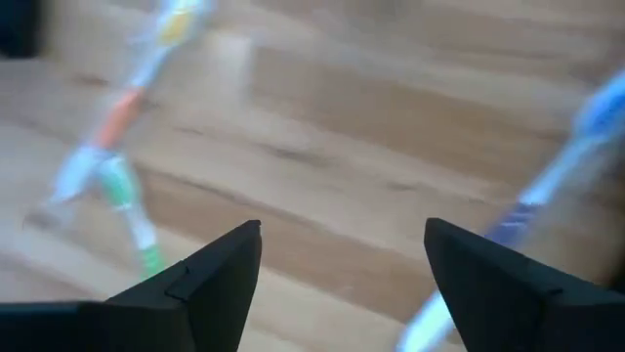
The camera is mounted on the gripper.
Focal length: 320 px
Which way is the plastic-wrapped toothbrush at pixel (x=600, y=121) from the fingertips, left or right, and how far?
A. left by 10.9 cm
B. right by 10.9 cm
B.
Teleop check — nudging the hand 8 cm forward, would it still be short of the plastic-wrapped toothbrush at pixel (x=600, y=121)?
A. Yes
B. No
B.
